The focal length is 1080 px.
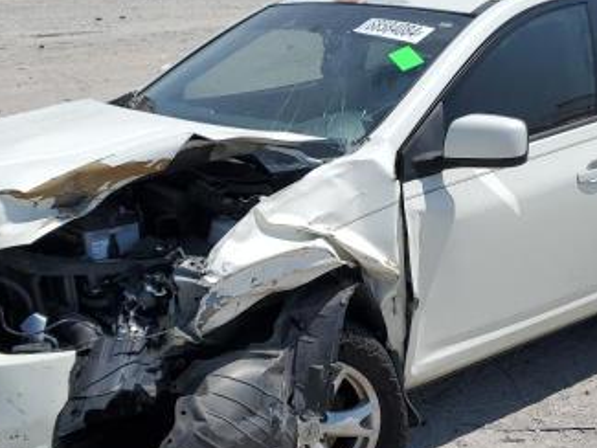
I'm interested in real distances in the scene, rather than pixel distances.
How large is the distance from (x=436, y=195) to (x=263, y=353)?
95cm

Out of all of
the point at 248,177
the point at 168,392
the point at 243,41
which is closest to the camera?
the point at 168,392

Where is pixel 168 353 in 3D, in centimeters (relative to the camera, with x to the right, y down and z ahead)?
(-42, 42, 346)

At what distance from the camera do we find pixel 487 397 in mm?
4844

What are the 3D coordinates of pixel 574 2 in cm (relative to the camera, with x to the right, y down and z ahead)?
(119, -96, 469)

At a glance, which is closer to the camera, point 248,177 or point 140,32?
point 248,177

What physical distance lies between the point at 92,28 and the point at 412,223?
19496 mm

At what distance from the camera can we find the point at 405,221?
3.86 m

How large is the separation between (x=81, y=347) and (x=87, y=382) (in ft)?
0.42

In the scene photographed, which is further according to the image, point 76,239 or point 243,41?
point 243,41

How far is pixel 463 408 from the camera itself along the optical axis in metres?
4.73

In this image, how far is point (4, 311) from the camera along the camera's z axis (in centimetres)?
366

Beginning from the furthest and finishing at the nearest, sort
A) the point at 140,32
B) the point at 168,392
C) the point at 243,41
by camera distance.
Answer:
the point at 140,32 > the point at 243,41 > the point at 168,392

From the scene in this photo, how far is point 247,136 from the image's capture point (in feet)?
12.8

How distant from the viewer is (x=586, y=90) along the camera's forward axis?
4617mm

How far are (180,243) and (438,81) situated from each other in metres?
1.16

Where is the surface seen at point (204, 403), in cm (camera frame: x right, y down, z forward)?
(-29, 56, 335)

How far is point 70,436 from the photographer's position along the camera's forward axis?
10.9 feet

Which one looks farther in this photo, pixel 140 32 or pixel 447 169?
pixel 140 32

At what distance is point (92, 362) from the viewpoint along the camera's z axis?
3.36 meters

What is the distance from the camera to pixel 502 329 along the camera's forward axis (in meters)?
4.32

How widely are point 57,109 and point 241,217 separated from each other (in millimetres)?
1370

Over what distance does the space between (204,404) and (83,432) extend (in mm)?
385
